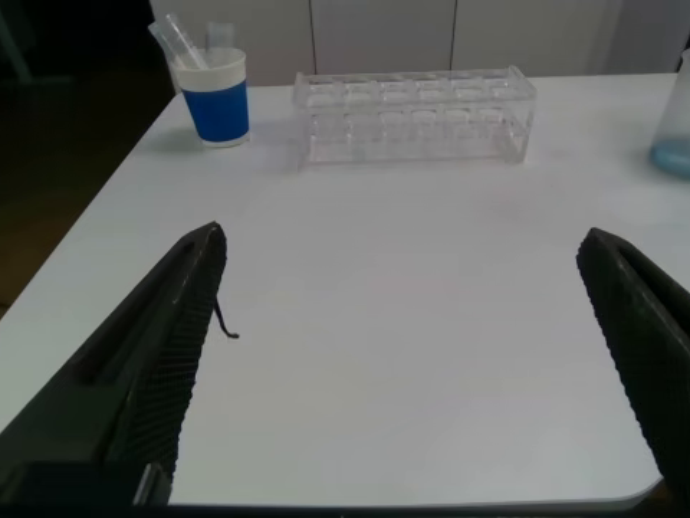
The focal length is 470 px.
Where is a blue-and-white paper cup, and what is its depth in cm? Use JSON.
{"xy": [214, 85], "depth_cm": 48.1}
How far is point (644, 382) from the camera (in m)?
0.090
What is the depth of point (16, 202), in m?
1.909
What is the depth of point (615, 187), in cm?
44.3
